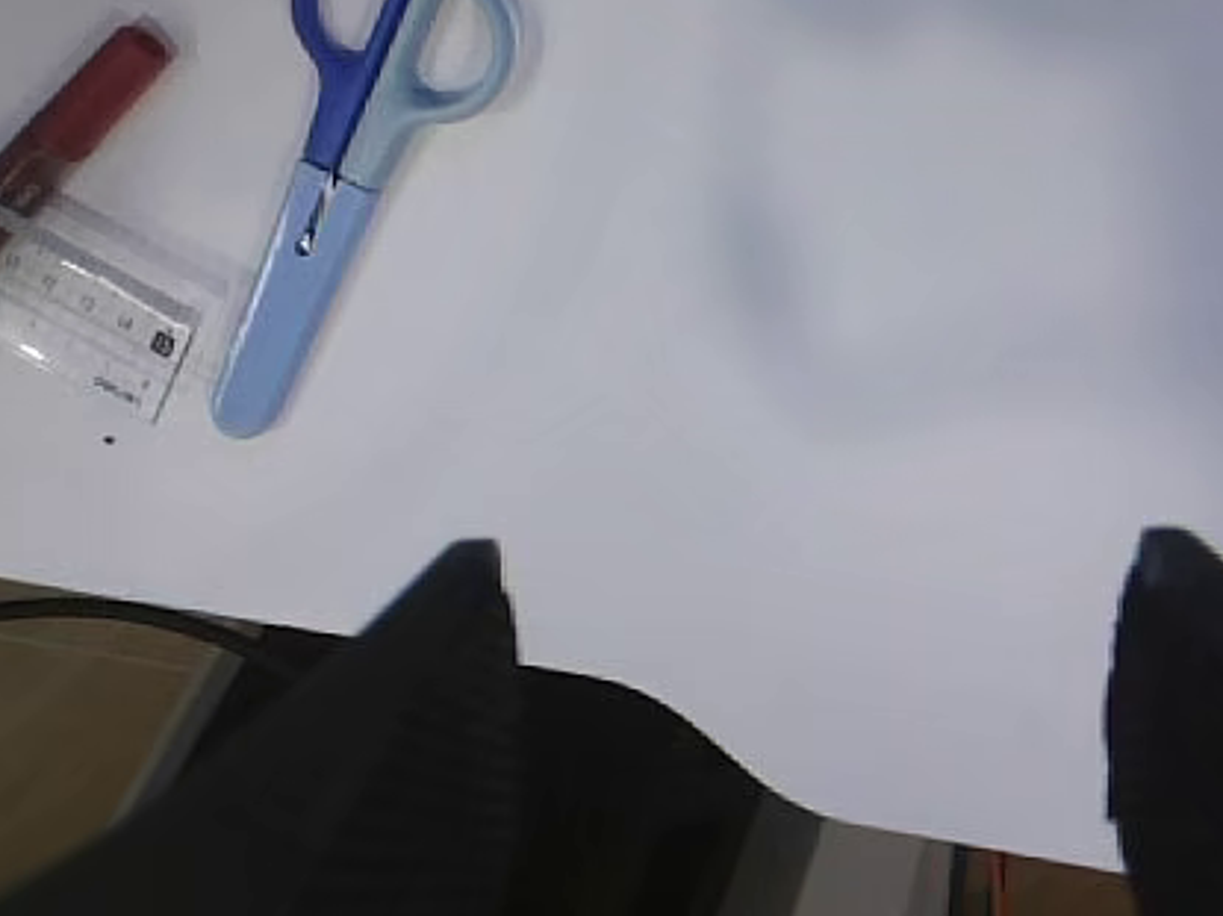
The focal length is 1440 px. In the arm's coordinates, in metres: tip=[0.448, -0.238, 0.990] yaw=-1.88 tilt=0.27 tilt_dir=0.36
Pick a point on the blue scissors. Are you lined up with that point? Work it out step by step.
Blue scissors: pixel (378, 98)
Where the gripper would land: (944, 198)
Gap right in the image ≈ -0.124 m
Gap up in the image ≈ 0.020 m
Image right, in the arm's axes = (cos(yaw), sin(yaw)) = (cos(-1.88), sin(-1.88)) = (-0.304, -0.953)
Image up, in the arm's axes = (-sin(yaw), cos(yaw)) = (0.953, -0.304)
Move = gap right × image right + gap up × image up = -0.124 × (-0.304, -0.953) + 0.020 × (0.953, -0.304) = (0.057, 0.112) m
New position = tip + move = (0.448, -0.238) + (0.057, 0.112) = (0.505, -0.126) m
Distance to move = √(0.057² + 0.112²) = 0.126 m
Lined up (within 0.02 m)? 0.126 ≥ 0.02, so no
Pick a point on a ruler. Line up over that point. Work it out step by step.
Ruler: pixel (78, 313)
Where the gripper would land: (944, 198)
Gap right in the image ≈ -0.203 m
Gap up in the image ≈ -0.031 m
Image right, in the arm's axes = (cos(yaw), sin(yaw)) = (cos(-1.88), sin(-1.88)) = (-0.304, -0.953)
Image up, in the arm's axes = (-sin(yaw), cos(yaw)) = (0.953, -0.304)
Move = gap right × image right + gap up × image up = -0.203 × (-0.304, -0.953) + (-0.031) × (0.953, -0.304) = (0.032, 0.203) m
New position = tip + move = (0.448, -0.238) + (0.032, 0.203) = (0.480, -0.035) m
Distance to move = √(0.032² + 0.203²) = 0.206 m
Lined up before the move (within 0.02 m)? 0.206 ≥ 0.02, so no
